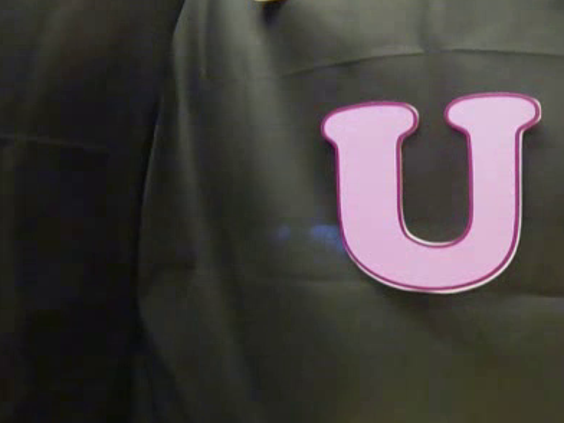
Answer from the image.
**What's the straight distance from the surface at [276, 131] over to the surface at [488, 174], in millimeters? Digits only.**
326

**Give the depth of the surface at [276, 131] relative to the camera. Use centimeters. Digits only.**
70.7

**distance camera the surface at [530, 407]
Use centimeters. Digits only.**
49.8

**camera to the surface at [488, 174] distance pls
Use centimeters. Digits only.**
54.9

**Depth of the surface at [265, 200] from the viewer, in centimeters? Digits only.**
71.1

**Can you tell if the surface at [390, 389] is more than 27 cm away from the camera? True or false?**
True.

